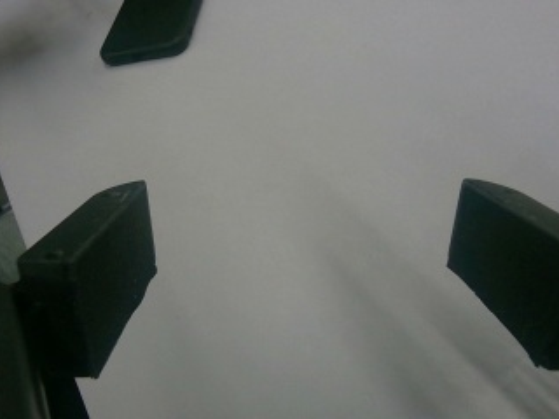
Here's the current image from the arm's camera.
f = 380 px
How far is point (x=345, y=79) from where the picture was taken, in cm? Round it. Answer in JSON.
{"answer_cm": 23}
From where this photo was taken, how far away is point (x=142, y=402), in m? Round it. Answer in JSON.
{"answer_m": 0.17}
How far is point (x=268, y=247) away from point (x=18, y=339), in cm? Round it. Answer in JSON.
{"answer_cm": 14}
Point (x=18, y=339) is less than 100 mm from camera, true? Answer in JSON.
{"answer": true}
